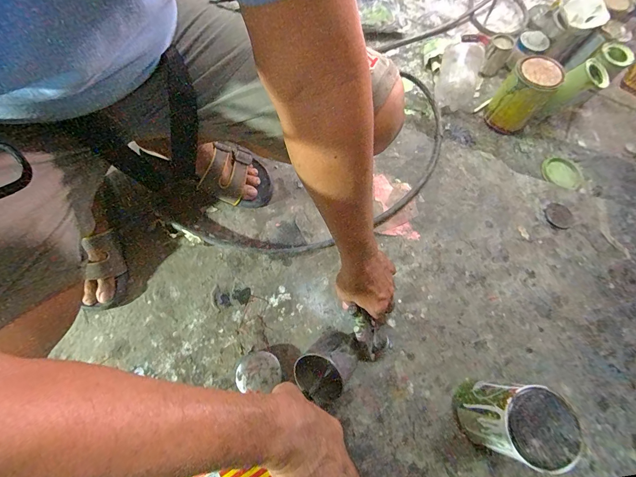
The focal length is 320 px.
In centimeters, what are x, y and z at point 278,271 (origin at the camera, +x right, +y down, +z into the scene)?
(-7.6, 6.3, 61.4)

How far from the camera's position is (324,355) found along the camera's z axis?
1.517 feet

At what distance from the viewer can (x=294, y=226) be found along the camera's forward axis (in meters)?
0.647

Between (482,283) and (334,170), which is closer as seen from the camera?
(334,170)

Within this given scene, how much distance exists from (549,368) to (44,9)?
2.672 ft

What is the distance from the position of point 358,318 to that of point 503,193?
0.458m

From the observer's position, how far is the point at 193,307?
1.899ft

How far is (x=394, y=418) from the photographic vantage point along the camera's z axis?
1.797 feet

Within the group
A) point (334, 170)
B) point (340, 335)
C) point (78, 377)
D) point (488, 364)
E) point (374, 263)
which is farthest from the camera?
point (488, 364)

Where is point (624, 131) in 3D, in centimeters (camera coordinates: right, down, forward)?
(78.3, -27.4, 85.1)

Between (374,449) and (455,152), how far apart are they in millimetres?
621

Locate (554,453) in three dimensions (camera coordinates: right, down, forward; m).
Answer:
(0.294, 0.269, 0.409)

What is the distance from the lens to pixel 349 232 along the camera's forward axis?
383 millimetres

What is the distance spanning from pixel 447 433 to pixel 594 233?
516mm

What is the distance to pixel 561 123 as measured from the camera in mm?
856

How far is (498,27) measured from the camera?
38.05 inches

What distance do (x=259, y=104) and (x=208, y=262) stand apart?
0.352m

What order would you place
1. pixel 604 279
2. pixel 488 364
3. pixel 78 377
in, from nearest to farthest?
pixel 78 377
pixel 488 364
pixel 604 279

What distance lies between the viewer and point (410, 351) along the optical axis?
0.586 meters

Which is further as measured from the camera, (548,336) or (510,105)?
(510,105)

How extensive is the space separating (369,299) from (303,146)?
0.249m

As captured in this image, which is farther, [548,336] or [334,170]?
[548,336]

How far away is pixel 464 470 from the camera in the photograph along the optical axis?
53.3 cm
